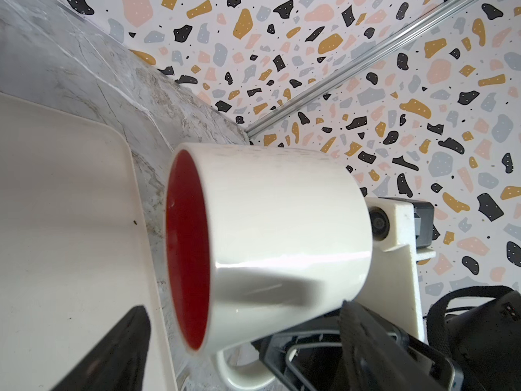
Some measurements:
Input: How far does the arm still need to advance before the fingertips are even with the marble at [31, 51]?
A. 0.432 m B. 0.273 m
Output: B.
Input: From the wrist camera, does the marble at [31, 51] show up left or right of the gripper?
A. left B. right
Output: A.
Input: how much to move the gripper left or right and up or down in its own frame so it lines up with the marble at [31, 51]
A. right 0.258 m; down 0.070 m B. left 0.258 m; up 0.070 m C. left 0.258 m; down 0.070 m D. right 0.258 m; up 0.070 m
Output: B.
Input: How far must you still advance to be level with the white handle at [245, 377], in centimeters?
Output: 0.7 cm.
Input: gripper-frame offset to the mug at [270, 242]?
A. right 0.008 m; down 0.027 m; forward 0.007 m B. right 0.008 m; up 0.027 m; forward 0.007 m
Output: B.
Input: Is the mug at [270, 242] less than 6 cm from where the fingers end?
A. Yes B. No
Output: A.
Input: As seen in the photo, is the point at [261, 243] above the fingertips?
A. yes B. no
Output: A.
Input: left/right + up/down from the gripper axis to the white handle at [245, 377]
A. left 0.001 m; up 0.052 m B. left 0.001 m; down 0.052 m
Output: B.
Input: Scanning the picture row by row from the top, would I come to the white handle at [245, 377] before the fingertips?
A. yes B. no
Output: B.
